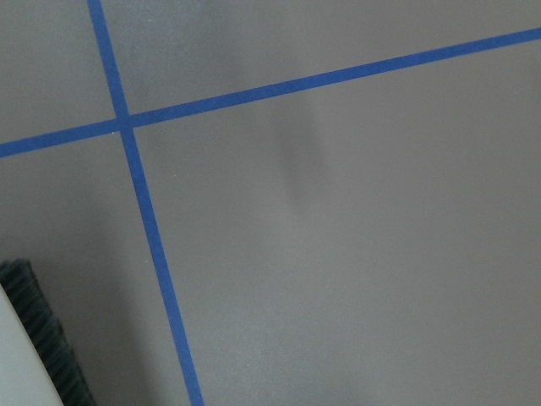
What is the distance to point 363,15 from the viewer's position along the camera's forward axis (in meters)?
0.326

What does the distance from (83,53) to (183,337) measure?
0.764 ft

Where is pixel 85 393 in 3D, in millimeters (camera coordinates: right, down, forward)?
(-139, 144, 292)

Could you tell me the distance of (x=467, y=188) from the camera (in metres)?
0.340

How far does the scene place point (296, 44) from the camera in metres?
0.319

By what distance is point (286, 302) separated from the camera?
321 mm

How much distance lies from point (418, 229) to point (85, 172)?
27.3 centimetres

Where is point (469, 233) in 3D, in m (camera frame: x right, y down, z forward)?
(0.173, 0.028, 0.341)

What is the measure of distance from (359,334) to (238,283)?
11.1cm

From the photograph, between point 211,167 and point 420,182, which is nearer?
point 211,167

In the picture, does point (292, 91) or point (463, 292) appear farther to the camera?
point (463, 292)

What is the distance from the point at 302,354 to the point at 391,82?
0.239 meters

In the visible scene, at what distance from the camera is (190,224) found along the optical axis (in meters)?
0.310

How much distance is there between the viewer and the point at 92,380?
301 millimetres

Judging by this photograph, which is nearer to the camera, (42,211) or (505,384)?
(42,211)

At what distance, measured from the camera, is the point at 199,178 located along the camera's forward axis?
0.310 meters

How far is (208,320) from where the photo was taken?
31.2 centimetres

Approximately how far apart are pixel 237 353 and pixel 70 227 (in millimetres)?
164

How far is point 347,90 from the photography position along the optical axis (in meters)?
0.325

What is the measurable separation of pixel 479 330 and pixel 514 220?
4.01 inches

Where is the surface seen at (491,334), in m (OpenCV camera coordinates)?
(0.194, 0.117, 0.344)
